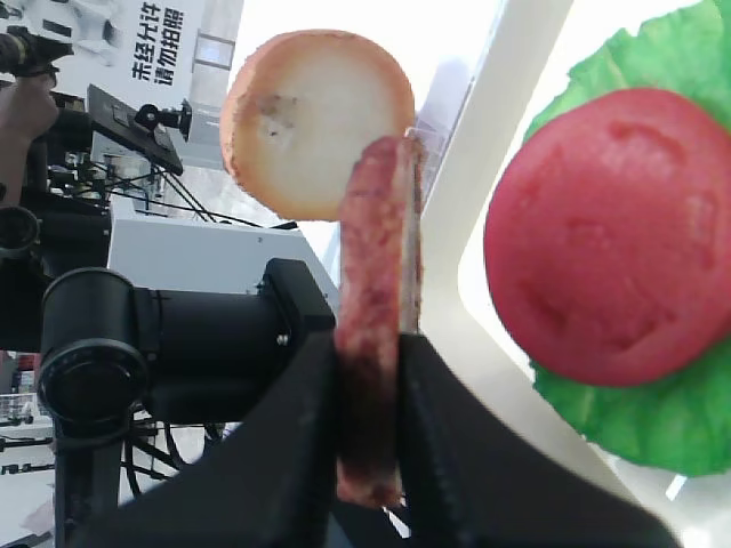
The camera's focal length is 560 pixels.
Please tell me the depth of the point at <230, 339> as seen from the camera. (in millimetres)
About 399 mm
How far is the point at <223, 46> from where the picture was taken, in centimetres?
About 289.5 cm
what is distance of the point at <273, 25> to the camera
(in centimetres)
About 52.4 cm
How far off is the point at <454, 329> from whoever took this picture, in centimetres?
About 24.2 cm
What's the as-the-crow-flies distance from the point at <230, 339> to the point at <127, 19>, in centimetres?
About 268.4 cm
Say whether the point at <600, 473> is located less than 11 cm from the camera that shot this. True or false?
False
